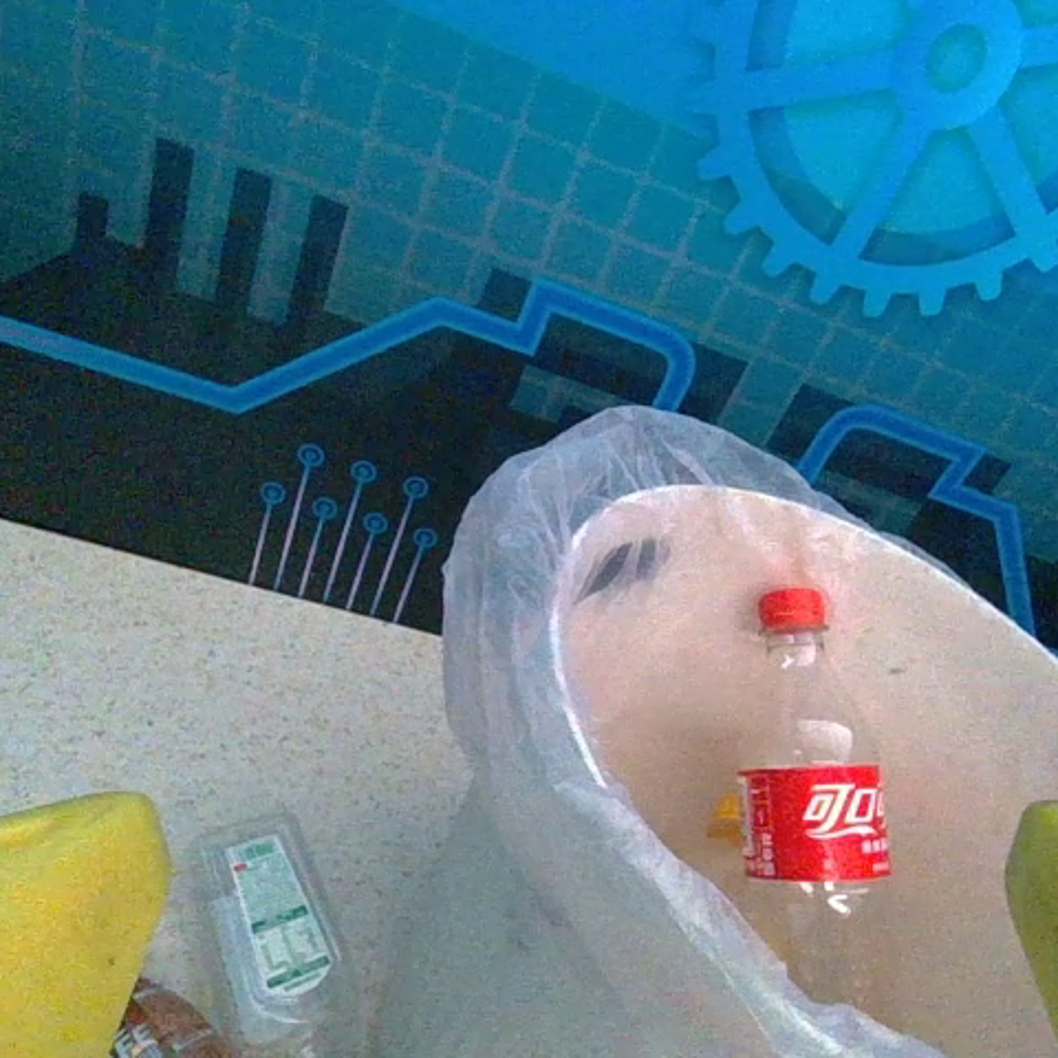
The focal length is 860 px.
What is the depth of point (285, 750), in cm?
54.1
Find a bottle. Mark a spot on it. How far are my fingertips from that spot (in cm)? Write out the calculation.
Where the fingertips would meet: at (584, 842), depth: about 9.3 cm
Bottle: at (810, 772), depth: about 35.9 cm
Ahead = object depth - fingertip depth = 35.9 - 9.3 = 26.6 cm
Right of the fingertips: about 9.8 cm
Down from the fingertips: about 6.8 cm
Straight-line distance = sqrt(ahead^2 + right^2 + down^2) = sqrt(26.6^2 + 9.8^2 + 6.8^2) = 29.2 cm
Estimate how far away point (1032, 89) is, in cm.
46.7
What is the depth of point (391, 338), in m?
0.536
